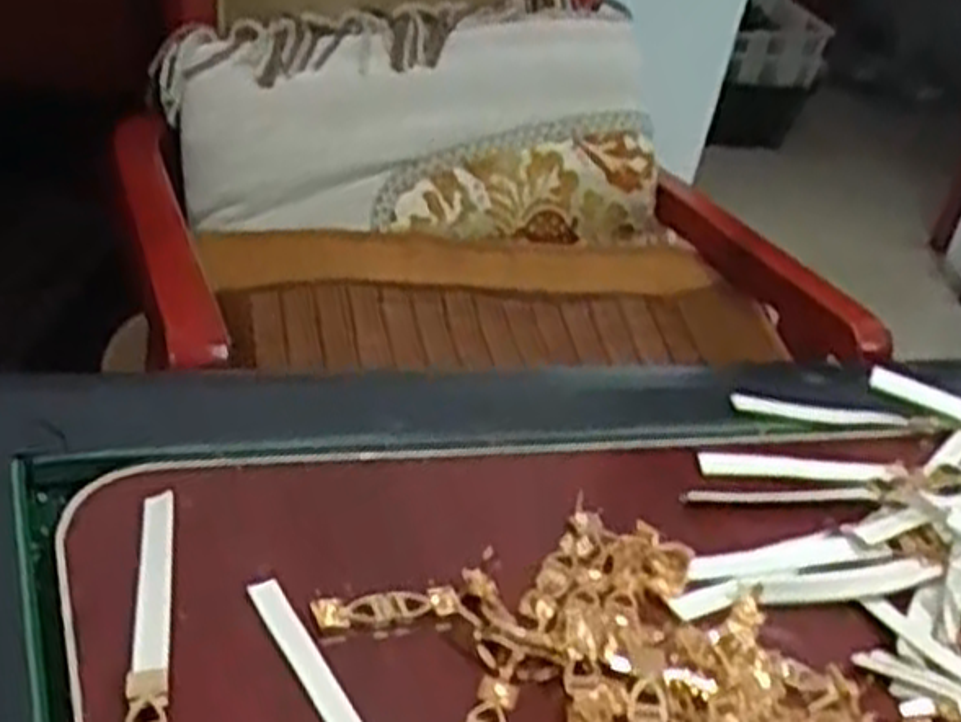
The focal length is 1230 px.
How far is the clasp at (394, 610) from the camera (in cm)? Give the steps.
Edge pixels: (313, 618), (460, 603)
True size ≈ 4.9 cm
Size in pixels = sqrt((460 - 313)^2 + (618 - 603)^2) = 148 px
Depth = focal length * true size / size in pixels = 1230 * 4.9 / 148 = 40.7 cm
